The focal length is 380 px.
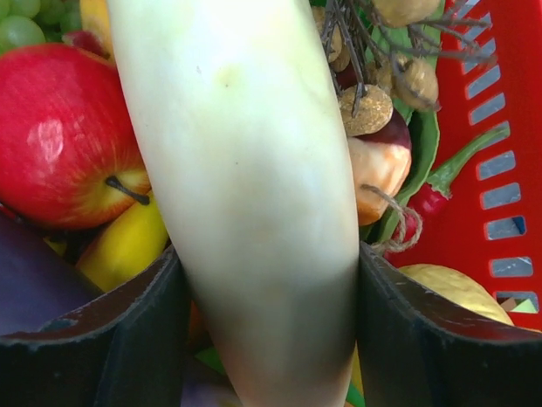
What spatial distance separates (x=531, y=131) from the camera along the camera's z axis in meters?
0.165

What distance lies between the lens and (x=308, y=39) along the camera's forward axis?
0.312ft

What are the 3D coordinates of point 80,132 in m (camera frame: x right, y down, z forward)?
(-0.074, -0.028, 0.148)

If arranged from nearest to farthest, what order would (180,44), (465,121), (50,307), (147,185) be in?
(180,44)
(50,307)
(147,185)
(465,121)

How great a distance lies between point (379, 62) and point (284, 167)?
8.6 cm

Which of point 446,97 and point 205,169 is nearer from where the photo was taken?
point 205,169

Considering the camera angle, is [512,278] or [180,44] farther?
[512,278]

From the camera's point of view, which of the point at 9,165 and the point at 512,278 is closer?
the point at 9,165

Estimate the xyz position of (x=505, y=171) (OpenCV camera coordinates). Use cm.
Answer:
(11.2, -1.5, 17.6)

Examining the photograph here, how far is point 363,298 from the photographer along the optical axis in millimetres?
89

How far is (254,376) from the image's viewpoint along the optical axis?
0.380ft

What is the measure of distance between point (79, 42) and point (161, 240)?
0.104 meters

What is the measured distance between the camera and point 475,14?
0.663ft

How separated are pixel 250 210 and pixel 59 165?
0.093 metres

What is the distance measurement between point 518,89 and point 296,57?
0.451ft

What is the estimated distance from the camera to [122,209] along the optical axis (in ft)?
0.583

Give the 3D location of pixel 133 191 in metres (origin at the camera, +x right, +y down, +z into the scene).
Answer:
(-0.063, -0.005, 0.174)

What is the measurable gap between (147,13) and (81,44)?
0.117m

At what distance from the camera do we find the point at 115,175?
16.6cm

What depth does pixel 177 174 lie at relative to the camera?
97 millimetres

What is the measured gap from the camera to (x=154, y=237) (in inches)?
6.83

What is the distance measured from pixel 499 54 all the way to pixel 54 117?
0.672 feet

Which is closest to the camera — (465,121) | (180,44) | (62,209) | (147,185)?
(180,44)
